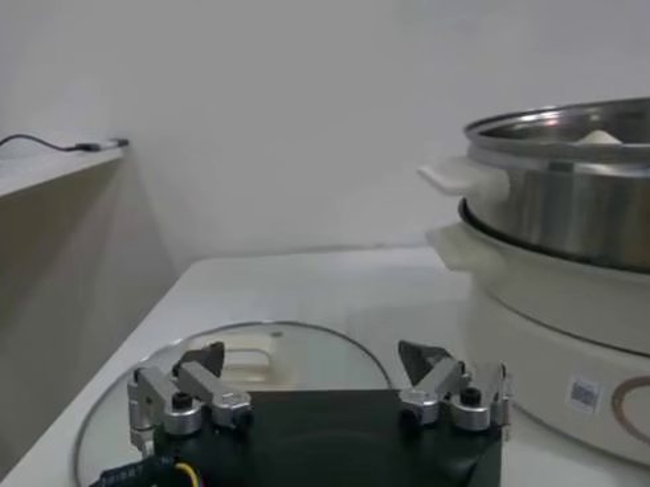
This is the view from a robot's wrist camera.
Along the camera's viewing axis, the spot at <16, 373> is 87.6 centimetres out.
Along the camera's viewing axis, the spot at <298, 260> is 72.9 centimetres out.
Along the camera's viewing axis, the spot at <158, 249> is 77.0 centimetres out.
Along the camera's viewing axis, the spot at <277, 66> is 66.0 centimetres out.
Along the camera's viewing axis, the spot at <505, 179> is 31.2 centimetres out.
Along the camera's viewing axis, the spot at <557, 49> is 63.2 centimetres out.
